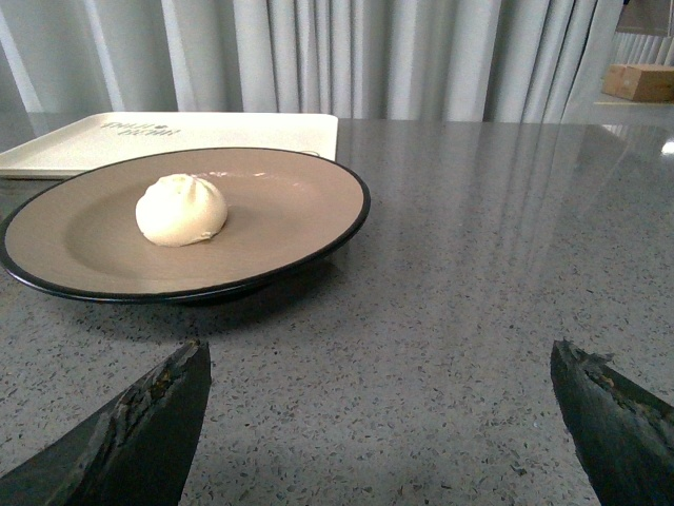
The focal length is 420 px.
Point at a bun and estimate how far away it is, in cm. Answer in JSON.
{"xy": [181, 209], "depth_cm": 26.1}
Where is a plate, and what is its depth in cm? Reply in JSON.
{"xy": [296, 227], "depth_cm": 29.3}
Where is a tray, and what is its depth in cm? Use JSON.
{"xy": [242, 132], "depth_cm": 58.3}
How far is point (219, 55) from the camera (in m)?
0.674
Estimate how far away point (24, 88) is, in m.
0.686
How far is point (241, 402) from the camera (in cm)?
18.8
